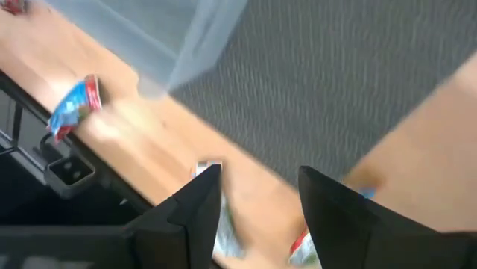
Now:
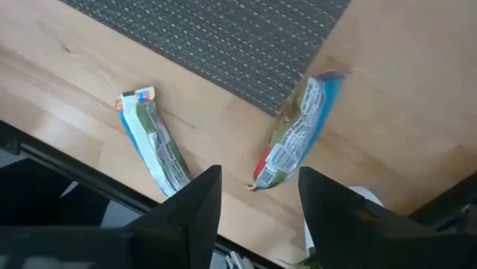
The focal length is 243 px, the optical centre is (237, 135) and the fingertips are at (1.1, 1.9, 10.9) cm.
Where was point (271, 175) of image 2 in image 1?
[305, 253]
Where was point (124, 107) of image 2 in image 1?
[196, 172]
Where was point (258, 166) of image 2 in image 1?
[297, 241]
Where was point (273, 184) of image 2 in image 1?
[306, 261]
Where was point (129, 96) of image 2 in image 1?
[202, 166]
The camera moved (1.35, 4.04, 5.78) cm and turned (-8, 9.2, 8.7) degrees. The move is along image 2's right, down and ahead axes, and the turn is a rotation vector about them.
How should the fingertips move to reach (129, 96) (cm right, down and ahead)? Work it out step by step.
In image 1: (202, 166)
Lens distortion: small
Without the rotation = (202, 166) rotated by (8, -9.2, -8.7) degrees = (164, 141)
Parallax in y = 141 − 96 = 45 px
Pixels from centre = 141 − 135 = 6 px
Depth = (focal length × move down − pixels from centre × move ahead) / parallax = (243 × 4.04 − 6 × 5.78) / 45 = (981.72 − 34.68) / 45 = 947.04 / 45 = 21.0 cm
Right of the camera = (x − centre x) × depth / focal length = (129 − 237) × 21.0 / 243 = -9.3 cm
Down from the camera = (y − centre y) × depth / focal length = (96 − 135) × 21.0 / 243 = -3.4 cm
Offset = (right, down, depth) − fingertips = (-9.3, -3.4, 21.0) − (1.1, 1.9, 10.9) = (-10.4, -5.3, 10.1) cm
If I closed now, would that point be between the fingertips? no
